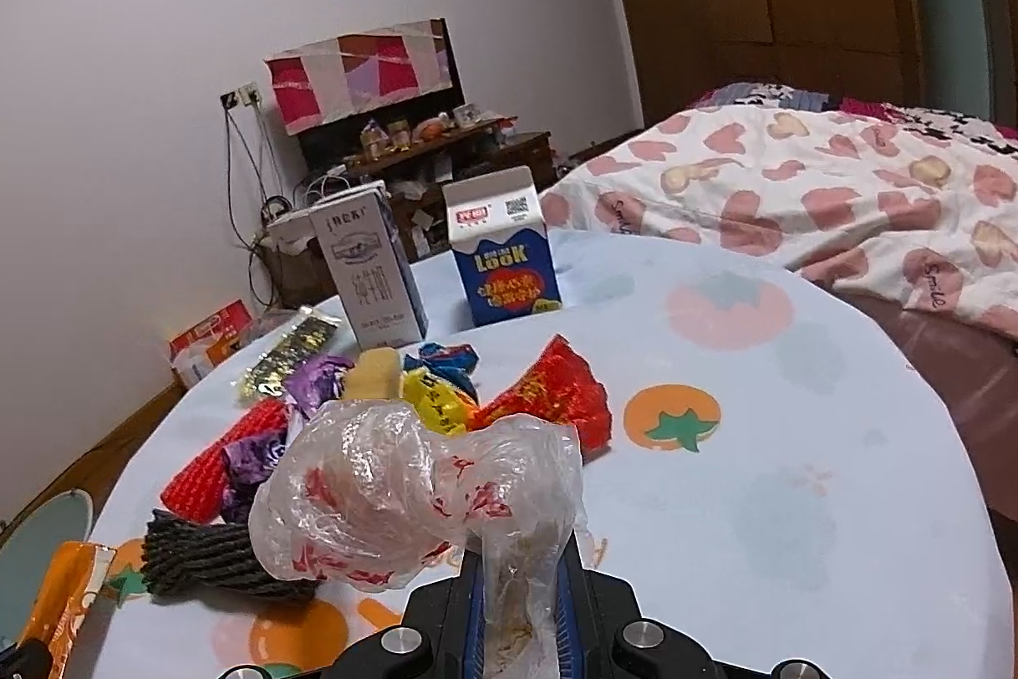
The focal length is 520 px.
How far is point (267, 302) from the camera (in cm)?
205.9
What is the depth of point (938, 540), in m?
0.165
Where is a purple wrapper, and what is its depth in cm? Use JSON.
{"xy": [317, 381], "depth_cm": 33.2}
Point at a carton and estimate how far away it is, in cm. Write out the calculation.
Pixel: (498, 231)
Edges: (455, 257), (545, 235)
Apparent size = sqrt((545 - 455)^2 + (257 - 235)^2) = 93 px
Physical size ≈ 7.0 cm
Depth = focal length * physical size / apparent size = 520 * 7.0 / 93 = 39.1 cm
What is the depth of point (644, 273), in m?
0.409
